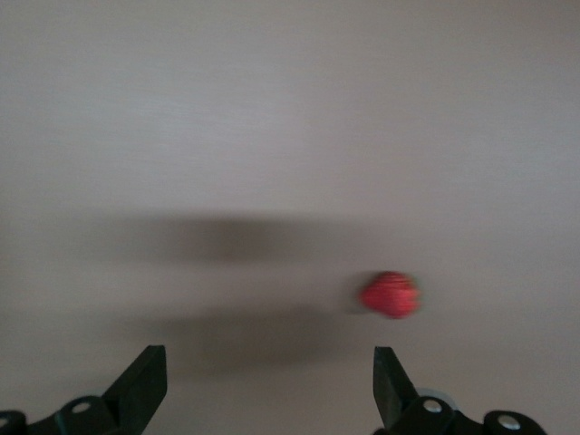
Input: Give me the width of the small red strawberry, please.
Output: 3.2 cm
